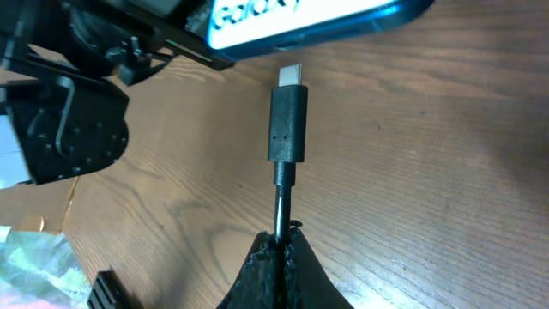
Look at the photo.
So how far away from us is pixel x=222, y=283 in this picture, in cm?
~33.0 cm

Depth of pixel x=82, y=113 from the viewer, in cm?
~17.8 cm

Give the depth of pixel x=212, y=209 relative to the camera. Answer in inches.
~14.8 in

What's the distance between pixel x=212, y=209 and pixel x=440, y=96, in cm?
~29.2 cm

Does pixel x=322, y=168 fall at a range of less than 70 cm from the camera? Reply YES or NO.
YES

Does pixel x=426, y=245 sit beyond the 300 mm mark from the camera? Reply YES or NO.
NO

